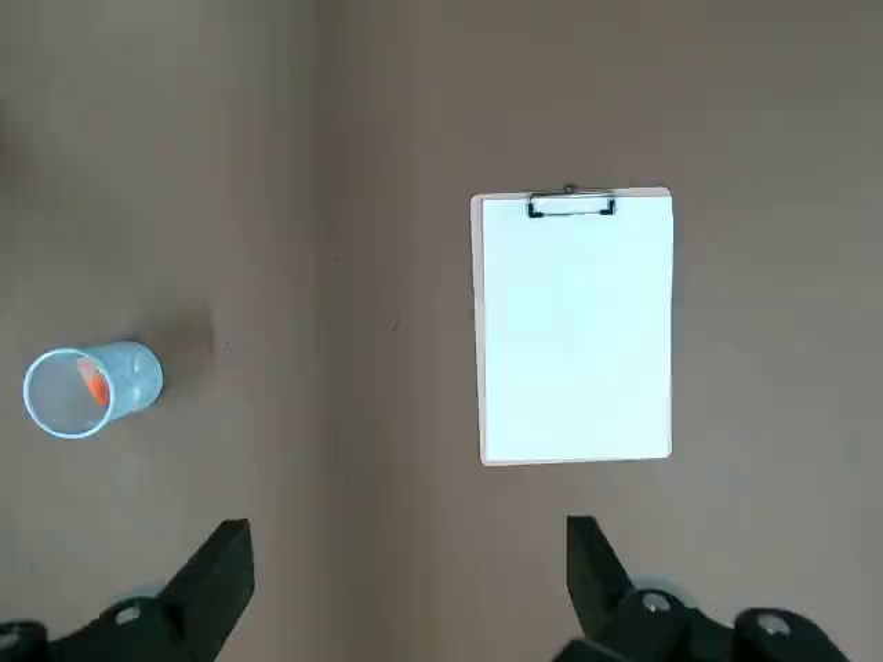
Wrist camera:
the clipboard width (cm)	22.2
